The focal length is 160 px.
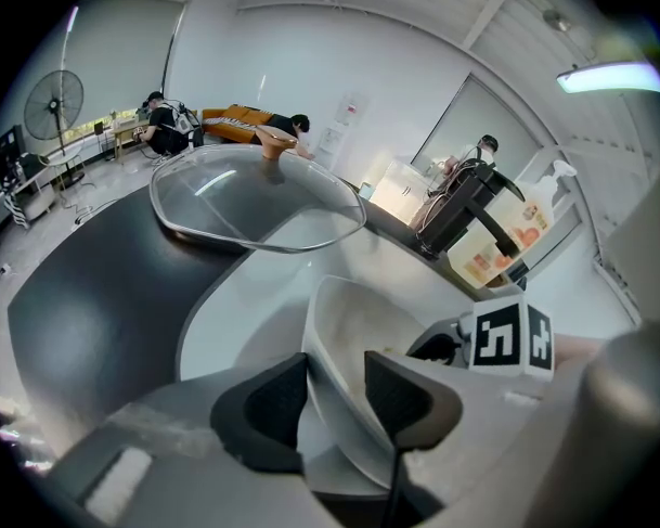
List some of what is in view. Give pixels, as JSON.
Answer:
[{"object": "pale rectangular sticker", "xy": [117, 480]}, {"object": "pan", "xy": [356, 314]}]

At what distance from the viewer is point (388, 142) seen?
1812mm

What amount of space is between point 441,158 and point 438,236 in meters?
2.443

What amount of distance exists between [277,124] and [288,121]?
0.120 m

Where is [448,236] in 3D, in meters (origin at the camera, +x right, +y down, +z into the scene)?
(0.208, -0.049, 0.250)

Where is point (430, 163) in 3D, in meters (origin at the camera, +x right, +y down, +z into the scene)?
(1.386, -1.402, 1.849)

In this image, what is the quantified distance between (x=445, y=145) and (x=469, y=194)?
242.4cm

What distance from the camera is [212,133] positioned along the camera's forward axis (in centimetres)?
187.5

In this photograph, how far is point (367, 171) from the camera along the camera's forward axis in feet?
7.038

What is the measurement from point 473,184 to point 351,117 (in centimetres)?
228.1

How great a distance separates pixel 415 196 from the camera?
1.806m

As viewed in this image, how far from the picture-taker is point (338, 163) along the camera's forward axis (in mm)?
2181

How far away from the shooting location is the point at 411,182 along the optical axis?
1.718 m

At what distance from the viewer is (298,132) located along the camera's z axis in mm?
1480

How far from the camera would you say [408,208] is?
6.337 feet
